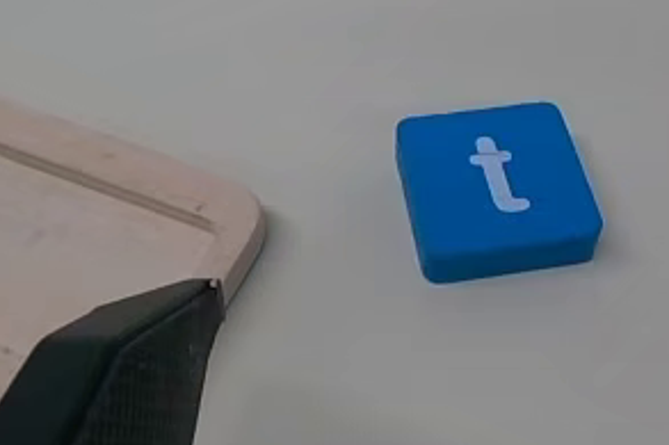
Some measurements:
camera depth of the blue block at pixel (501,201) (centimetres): 16.1
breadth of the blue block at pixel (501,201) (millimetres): 33
